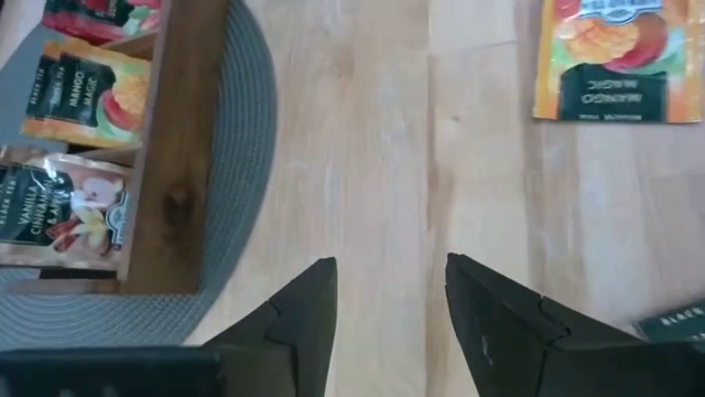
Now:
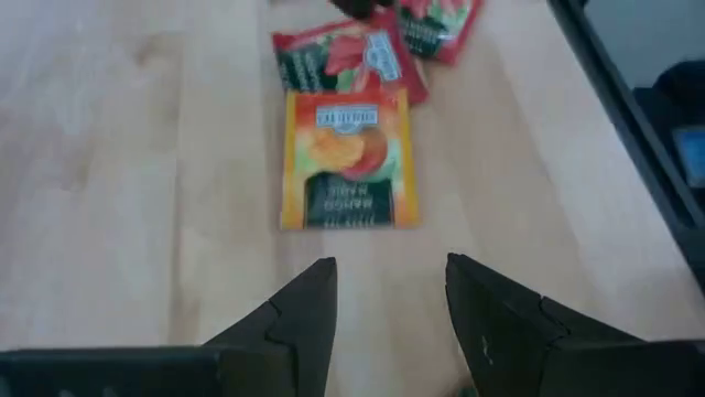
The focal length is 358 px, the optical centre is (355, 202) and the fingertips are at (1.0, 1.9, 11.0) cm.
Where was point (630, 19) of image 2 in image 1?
out of view
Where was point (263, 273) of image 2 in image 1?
[512, 159]
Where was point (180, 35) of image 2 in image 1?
out of view
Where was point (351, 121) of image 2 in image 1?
[626, 7]
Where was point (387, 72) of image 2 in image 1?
out of view
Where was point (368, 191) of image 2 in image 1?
[637, 84]
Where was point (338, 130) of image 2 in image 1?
[607, 18]
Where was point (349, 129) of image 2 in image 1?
[622, 16]
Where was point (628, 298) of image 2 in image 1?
out of view
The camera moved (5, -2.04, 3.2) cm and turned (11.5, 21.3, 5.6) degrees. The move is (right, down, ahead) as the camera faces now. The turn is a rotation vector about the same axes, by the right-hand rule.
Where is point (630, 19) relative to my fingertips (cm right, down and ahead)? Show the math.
Match in image 1: out of view, so can't triangulate
Depth by eye ≈ 22.0 cm
Right of the camera ≈ 17.1 cm
Down from the camera ≈ -11.4 cm
From the fingertips = (right, down, depth) - fingertips = (17.1, -11.4, 22.0) - (1.0, 1.9, 11.0) = (16.1, -13.3, 11.0) cm
Between the fingers? no
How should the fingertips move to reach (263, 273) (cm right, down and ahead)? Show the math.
Match in image 1: (512, 159)
Lens distortion: small
With the camera's turn undone = (512, 159) rotated by (-11.5, -21.3, -5.6) degrees = (368, 225)
Disparity in x = 368 - 263 = 105 px
Pixels from centre = 368 - 355 = 13 px
Depth = (focal length × move right - pixels from centre × move ahead) / disparity = (358 × 5 - 13 × 3.2) / 105 = (1790 - 41.6) / 105 = 1748.4 / 105 = 16.7 cm
Right of the camera = (x - centre x) × depth / focal length = (263 - 355) × 16.7 / 358 = -4.3 cm
Down from the camera = (y - centre y) × depth / focal length = (273 - 202) × 16.7 / 358 = 3.3 cm
From the fingertips = (right, down, depth) - fingertips = (-4.3, 3.3, 16.7) - (1.0, 1.9, 11.0) = (-5.3, 1.4, 5.7) cm
Between the fingers? no
